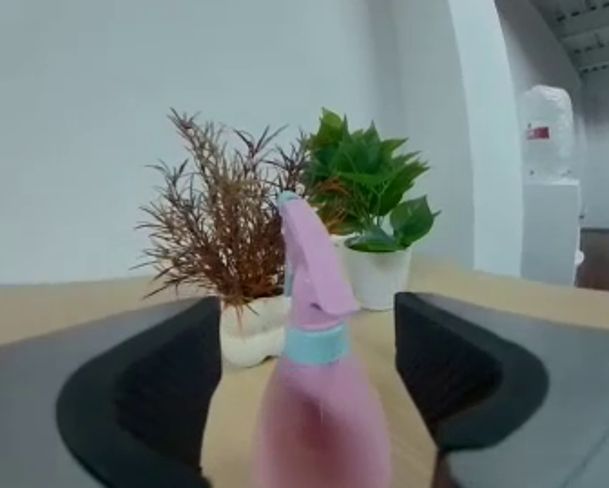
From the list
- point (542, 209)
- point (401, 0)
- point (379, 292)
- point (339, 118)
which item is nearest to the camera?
point (339, 118)

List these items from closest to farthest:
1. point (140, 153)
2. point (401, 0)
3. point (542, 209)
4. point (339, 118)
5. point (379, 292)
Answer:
point (339, 118)
point (379, 292)
point (140, 153)
point (401, 0)
point (542, 209)

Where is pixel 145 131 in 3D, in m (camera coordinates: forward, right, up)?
(0.554, -0.379, 0.245)

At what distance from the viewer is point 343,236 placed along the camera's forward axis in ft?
1.410

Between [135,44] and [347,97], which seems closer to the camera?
[135,44]

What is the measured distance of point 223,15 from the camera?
557 millimetres

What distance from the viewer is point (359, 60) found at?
2.659 feet

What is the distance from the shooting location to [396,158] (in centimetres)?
40.8

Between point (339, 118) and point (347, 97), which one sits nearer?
point (339, 118)

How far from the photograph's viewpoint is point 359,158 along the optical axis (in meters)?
0.365

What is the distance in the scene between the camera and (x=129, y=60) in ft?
1.587

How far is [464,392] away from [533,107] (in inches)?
69.90

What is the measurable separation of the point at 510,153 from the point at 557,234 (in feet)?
2.080

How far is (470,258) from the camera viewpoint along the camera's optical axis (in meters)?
0.936

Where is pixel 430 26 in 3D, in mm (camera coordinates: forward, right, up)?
(753, 489, 794)

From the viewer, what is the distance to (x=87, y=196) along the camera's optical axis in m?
0.525

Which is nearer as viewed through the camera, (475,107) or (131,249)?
(131,249)

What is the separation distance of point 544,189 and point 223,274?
5.414 feet

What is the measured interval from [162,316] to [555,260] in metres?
1.835

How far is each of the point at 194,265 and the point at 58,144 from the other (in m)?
0.502

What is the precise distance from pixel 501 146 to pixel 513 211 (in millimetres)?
314

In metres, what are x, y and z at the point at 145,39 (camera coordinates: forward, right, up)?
(0.485, -0.400, 0.469)

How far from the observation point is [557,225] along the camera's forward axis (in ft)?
3.849
